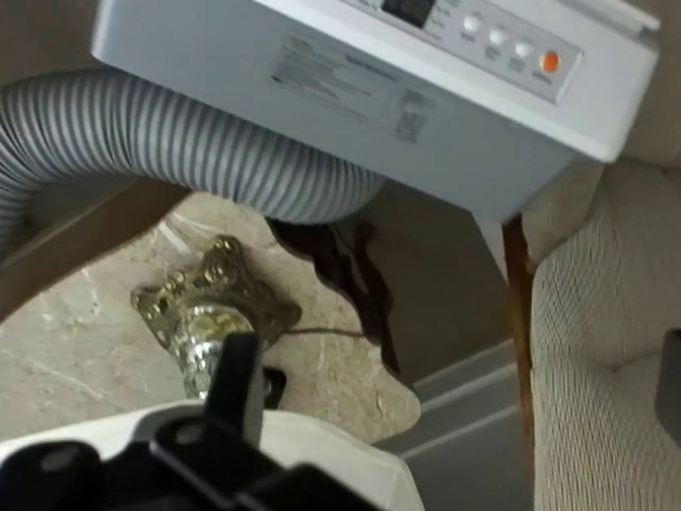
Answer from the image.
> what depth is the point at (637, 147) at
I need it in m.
Around 1.146m
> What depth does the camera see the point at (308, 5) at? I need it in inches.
Around 22.8in
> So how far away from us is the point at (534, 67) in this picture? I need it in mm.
Around 632mm
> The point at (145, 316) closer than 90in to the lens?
Yes
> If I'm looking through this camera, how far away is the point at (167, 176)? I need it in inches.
Around 35.4in
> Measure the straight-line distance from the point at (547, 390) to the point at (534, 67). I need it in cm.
Around 45.7cm
